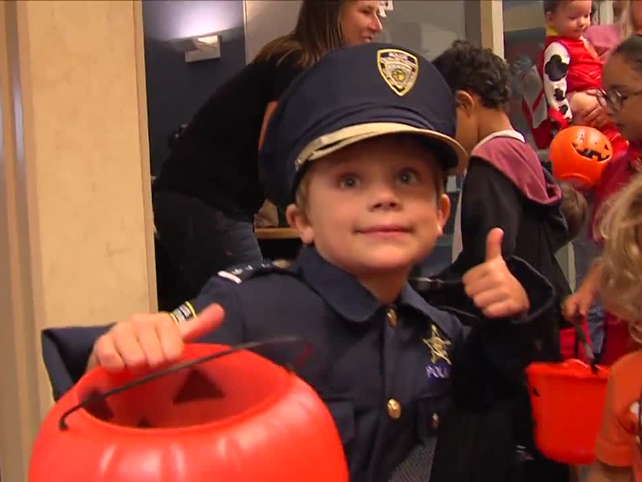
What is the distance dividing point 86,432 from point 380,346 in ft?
1.30

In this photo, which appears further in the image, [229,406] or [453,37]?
[453,37]

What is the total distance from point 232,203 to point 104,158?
0.46 meters

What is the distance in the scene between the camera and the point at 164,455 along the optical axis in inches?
20.7

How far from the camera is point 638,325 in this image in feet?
3.04

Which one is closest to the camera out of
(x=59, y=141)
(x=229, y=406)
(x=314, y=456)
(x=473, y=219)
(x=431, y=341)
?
(x=314, y=456)

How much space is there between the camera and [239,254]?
5.42 ft

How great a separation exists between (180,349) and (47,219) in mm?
590

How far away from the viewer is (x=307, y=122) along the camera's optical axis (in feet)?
2.83

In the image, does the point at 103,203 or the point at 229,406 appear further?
the point at 103,203

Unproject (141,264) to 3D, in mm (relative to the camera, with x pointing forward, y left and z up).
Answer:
(1291, 305, -39)

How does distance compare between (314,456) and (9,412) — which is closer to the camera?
(314,456)

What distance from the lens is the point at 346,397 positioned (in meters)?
0.84

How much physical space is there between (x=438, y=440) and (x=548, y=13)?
4.47ft

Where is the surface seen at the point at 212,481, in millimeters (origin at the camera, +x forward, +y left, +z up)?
(525, 75, -166)

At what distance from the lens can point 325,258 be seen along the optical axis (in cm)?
89

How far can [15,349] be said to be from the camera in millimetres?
1189

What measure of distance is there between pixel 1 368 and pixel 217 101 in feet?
2.42

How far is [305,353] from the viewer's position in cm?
79

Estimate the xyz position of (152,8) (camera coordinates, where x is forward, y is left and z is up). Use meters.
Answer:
(2.99, 0.66, 0.91)

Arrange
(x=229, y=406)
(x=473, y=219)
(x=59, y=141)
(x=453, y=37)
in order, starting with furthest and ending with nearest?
(x=453, y=37)
(x=473, y=219)
(x=59, y=141)
(x=229, y=406)

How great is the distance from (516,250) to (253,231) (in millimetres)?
596

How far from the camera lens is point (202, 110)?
1.69 meters
